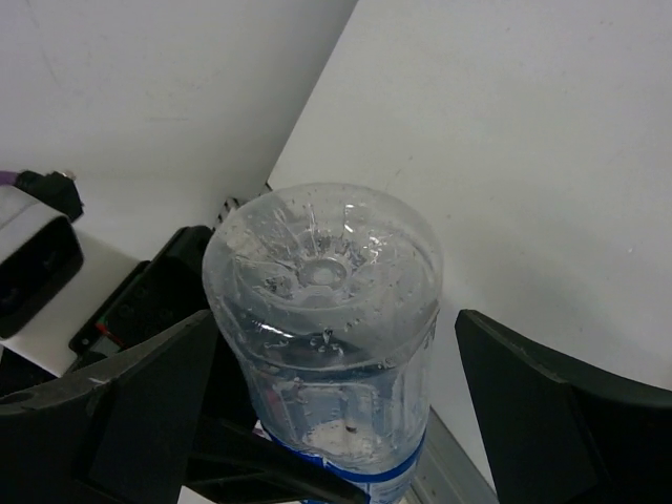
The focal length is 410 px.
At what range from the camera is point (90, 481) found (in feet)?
0.226

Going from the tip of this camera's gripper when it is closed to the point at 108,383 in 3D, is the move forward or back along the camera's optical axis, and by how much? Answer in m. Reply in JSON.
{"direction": "back", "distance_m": 0.066}

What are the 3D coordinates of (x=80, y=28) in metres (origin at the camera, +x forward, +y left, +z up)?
(0.551, 0.352, 0.305)

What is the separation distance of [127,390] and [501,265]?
1.086 ft

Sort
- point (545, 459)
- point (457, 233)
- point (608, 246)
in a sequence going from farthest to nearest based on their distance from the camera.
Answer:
point (457, 233)
point (608, 246)
point (545, 459)

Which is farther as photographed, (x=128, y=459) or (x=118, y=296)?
(x=118, y=296)

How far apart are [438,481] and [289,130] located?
0.626 meters

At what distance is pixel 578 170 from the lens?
0.324 metres

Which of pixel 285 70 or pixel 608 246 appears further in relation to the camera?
pixel 285 70

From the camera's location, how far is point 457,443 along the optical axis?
35.7 cm

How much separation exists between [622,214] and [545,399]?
27.9 centimetres

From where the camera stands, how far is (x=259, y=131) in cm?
75.7

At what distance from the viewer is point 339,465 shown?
15.9 cm

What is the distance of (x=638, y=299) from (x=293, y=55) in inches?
24.55

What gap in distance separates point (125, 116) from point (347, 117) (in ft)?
1.173

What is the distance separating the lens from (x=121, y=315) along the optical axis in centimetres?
17.0

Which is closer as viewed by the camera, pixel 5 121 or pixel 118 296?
pixel 118 296

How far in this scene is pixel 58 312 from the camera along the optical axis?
17.1 cm

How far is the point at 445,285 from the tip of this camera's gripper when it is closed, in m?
0.269

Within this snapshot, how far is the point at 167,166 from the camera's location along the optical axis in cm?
72.2

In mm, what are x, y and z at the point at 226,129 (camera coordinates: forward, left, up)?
(728, 203, 221)

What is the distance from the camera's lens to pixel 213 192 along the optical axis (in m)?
0.795

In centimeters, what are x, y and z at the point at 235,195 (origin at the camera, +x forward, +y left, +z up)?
(81.6, 20.8, 11.7)

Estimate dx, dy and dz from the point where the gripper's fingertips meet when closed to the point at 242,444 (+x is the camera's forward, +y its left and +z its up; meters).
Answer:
(0.008, 0.036, -0.049)

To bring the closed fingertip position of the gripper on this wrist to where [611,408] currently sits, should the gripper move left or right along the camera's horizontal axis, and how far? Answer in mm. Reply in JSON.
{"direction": "right", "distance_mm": 42}

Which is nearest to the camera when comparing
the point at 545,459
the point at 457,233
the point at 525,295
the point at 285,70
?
the point at 545,459

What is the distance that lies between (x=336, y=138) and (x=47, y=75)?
0.410m
